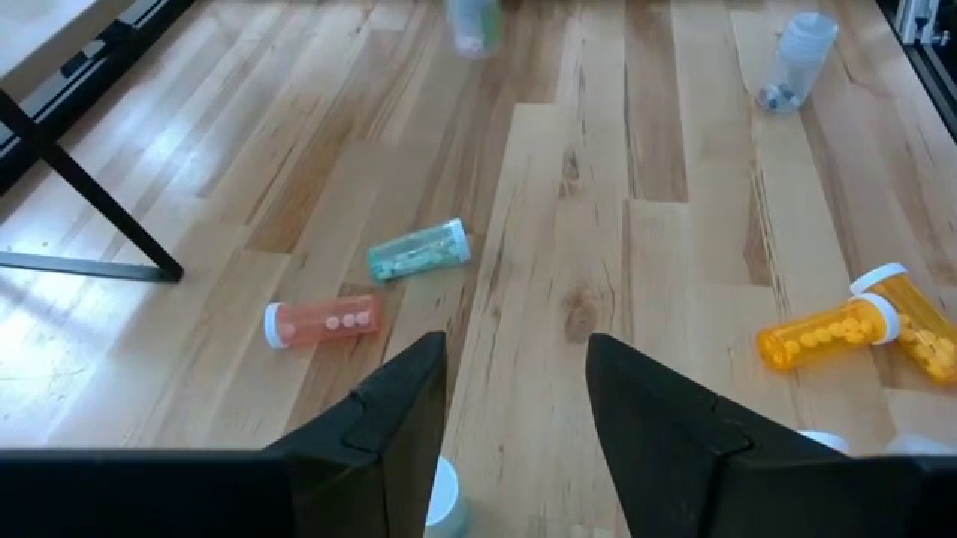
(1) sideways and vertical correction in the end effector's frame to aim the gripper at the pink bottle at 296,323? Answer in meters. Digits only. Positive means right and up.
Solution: [-0.117, -0.067]
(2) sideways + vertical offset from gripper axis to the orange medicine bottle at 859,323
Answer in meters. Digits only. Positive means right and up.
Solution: [+0.185, -0.054]
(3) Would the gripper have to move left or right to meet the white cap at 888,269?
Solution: right
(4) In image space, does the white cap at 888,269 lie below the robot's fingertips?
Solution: no
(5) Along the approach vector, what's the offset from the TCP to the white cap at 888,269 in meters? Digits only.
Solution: 0.144
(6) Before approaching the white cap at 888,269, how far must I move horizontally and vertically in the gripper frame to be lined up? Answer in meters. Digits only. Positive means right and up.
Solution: [+0.205, -0.030]
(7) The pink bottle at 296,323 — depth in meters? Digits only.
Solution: 0.278
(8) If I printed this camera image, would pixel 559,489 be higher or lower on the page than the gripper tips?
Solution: lower
